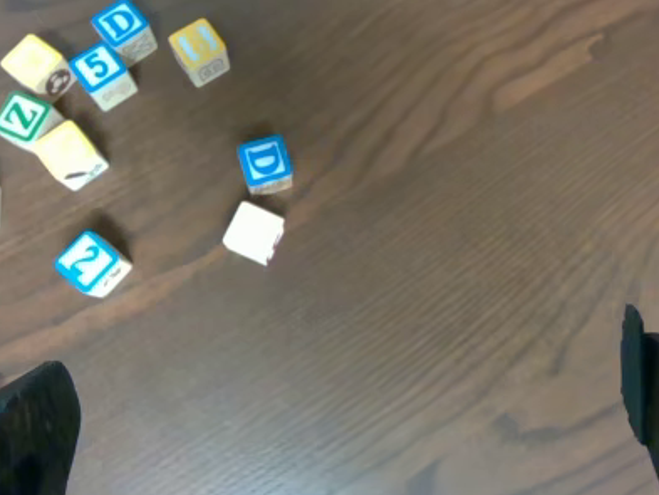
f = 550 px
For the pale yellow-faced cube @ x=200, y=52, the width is 3.4 cm.
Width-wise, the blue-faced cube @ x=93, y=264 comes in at 4.0 cm.
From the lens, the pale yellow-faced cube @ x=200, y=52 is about 39.0 cm away.
